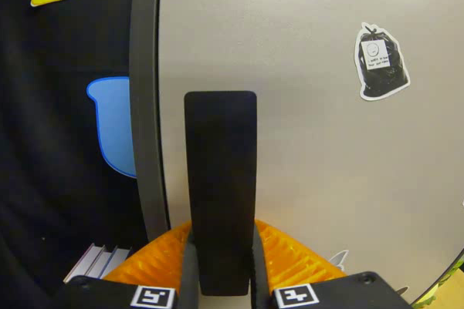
| the black vertical handle at pixel [221, 111] span across (cm) | 2.7 |
